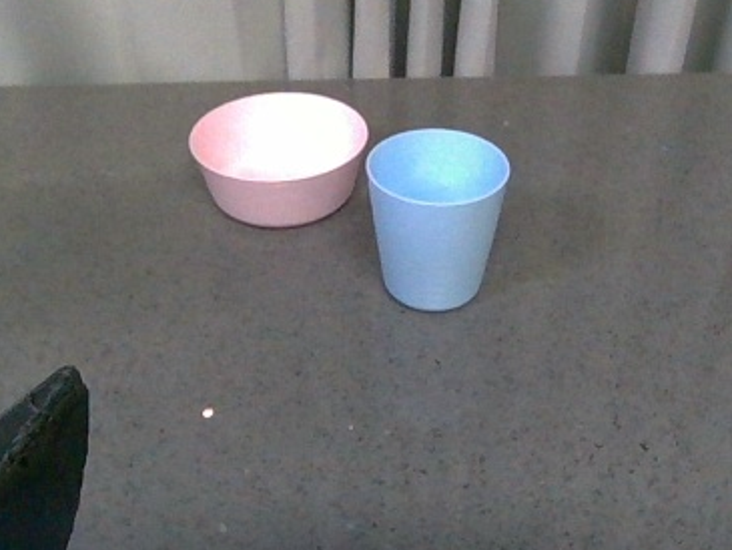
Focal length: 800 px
The camera depth at the top blue cup at pixel x=436, y=181 is 46.9 cm.
For the top blue cup at pixel x=436, y=181, the width is 6.5 cm.
Measured end to end, the top blue cup at pixel x=436, y=181 is approximately 10.3 cm.
As the crow flies, the pink bowl at pixel x=279, y=155 to the top blue cup at pixel x=436, y=181 is 16.4 cm.
Seen from the camera, the pink bowl at pixel x=279, y=155 lies at a depth of 59.5 cm.
